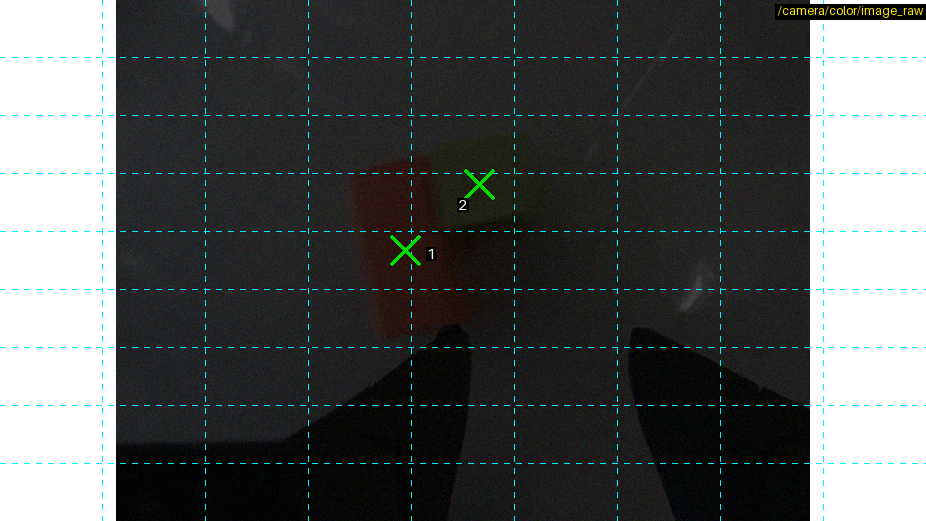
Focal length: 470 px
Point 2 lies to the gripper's left.
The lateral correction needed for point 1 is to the left.
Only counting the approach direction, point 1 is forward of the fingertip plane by 52 millimeters.
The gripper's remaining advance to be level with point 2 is 58 millimeters.
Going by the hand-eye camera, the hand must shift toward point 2 up.
